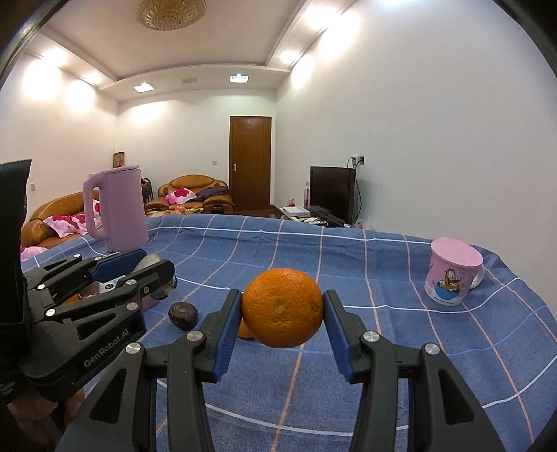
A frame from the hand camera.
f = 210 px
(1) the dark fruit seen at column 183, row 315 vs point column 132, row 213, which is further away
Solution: Point column 132, row 213 lies farther out.
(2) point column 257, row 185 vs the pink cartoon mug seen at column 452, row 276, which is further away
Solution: Point column 257, row 185 lies farther out.
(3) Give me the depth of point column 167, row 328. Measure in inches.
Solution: Estimated at 8.7 in.
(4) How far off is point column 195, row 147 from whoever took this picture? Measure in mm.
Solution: Close to 3777 mm.
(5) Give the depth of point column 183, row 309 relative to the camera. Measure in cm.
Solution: That's 22.9 cm.
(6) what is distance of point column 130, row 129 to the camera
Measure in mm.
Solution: Approximately 3210 mm.
